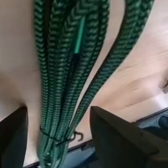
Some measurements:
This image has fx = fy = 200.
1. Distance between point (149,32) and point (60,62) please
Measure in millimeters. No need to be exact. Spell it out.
Fifty-seven millimetres.
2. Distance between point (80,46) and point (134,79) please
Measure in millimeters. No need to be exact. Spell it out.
Eighty-six millimetres.
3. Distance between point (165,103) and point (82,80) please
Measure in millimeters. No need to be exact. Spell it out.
One hundred ninety-four millimetres.
